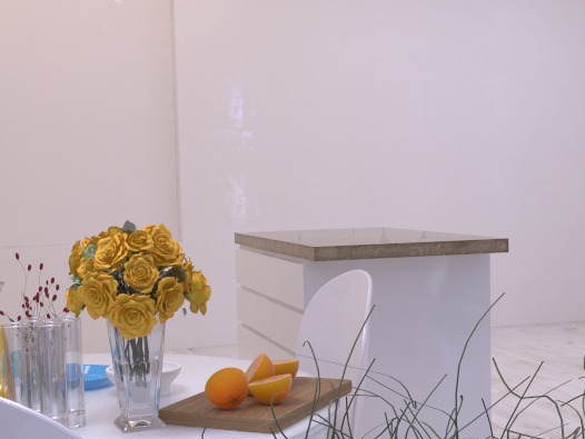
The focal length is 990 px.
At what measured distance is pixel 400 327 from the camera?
3.23m

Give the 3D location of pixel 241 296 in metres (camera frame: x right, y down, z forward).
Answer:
(-0.21, 0.32, 4.04)

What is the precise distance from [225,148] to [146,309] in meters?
4.90

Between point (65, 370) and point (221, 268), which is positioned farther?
point (221, 268)

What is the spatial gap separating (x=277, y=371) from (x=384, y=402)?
1483mm

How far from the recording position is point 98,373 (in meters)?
2.09

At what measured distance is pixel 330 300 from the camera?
223 centimetres

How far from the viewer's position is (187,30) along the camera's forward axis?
633 centimetres

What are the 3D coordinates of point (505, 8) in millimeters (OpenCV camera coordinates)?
(1470, -1455, 6920)

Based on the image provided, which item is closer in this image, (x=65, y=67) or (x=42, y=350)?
(x=42, y=350)

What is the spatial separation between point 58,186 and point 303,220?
160 centimetres

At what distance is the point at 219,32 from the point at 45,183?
147cm

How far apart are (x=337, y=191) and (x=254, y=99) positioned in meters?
0.83

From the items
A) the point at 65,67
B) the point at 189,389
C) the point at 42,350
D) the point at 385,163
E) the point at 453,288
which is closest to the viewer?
the point at 42,350

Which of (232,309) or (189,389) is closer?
(189,389)

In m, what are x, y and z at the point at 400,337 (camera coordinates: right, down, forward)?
(0.36, 0.39, 3.23)

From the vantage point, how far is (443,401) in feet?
10.8

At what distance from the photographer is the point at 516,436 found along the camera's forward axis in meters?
3.95

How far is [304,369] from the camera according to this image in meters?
2.28

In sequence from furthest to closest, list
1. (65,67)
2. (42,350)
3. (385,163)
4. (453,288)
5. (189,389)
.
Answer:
(385,163) → (65,67) → (453,288) → (189,389) → (42,350)

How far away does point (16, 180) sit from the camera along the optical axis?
621cm

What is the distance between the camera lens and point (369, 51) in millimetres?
6664

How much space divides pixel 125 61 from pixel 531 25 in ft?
9.25
